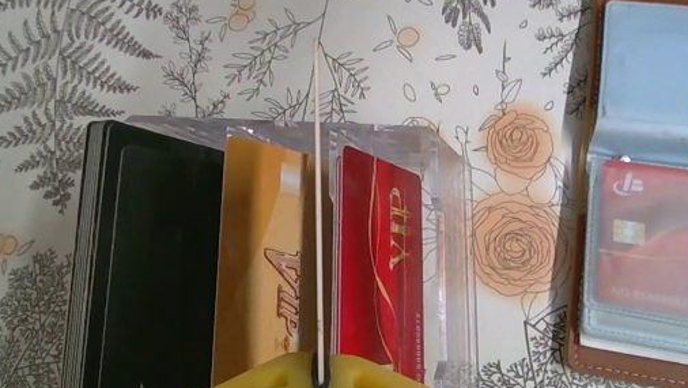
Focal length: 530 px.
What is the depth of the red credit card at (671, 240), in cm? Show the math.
True size: about 5.3 cm
Endpoints: (665, 313), (677, 169)
Size in pixels = sqrt((677 - 665)^2 + (313 - 169)^2) = 144 px
Depth = focal length * true size / size in pixels = 530 * 5.3 / 144 = 19.5 cm
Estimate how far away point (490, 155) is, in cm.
21.5
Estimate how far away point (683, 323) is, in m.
0.182
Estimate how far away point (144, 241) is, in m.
0.156
